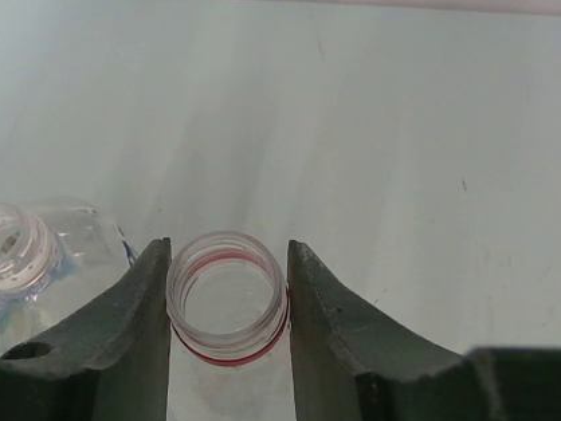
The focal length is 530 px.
**Tell me whether the spot at pixel (46, 278) is closer to the camera than the spot at pixel (150, 14).
[A] Yes
[B] No**
A

**Can you measure the spot at pixel (105, 196) to the spot at pixel (501, 187)?
[A] 9.3 cm
[B] 29.4 cm
[C] 13.6 cm
[D] 20.0 cm**
B

**what is distance of the spot at pixel (501, 187) to the camera
[A] 67.7 cm
[B] 38.3 cm**
B

**Is the gap between the camera and the spot at pixel (363, 271) smaller than 20 cm?
[A] No
[B] Yes**
A

